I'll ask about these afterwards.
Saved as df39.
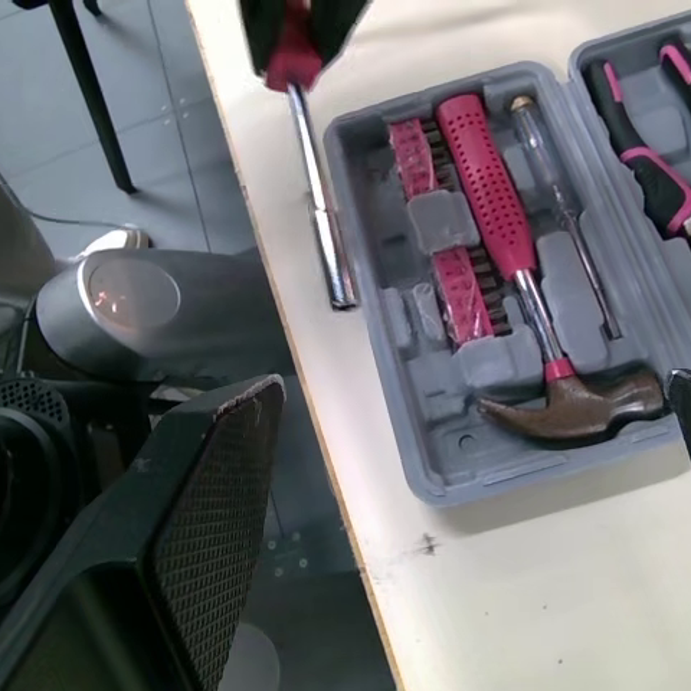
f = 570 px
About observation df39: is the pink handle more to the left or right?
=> right
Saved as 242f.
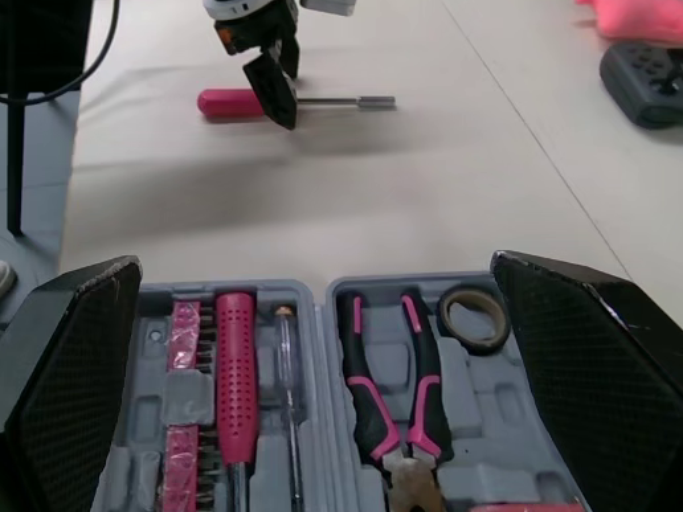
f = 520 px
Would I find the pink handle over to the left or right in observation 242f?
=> left
